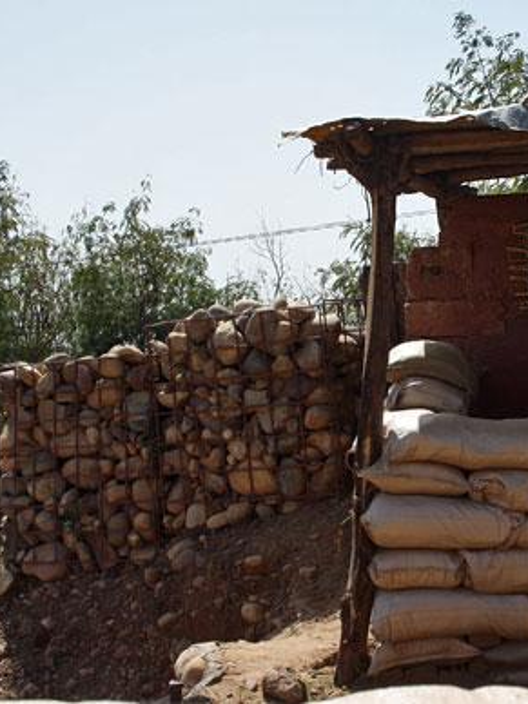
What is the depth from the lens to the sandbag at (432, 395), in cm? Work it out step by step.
Edges: (387, 393), (467, 397)
Actual span across the view ≈ 36.8 cm
Span in the image = √((467 - 387)² + (397 - 393)²) = 80 px
Focal length ≈ 1180 px
Depth = focal length · actual span / span in the image = 1180 · 36.8 / 80 = 542.8 cm
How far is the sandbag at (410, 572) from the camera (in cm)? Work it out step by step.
Edges: (368, 570), (464, 570)
Actual span across the view ≈ 38.4 cm
Span in the image = 464 - 368 = 96 px
Depth = focal length · actual span / span in the image = 1180 · 38.4 / 96 = 472.0 cm
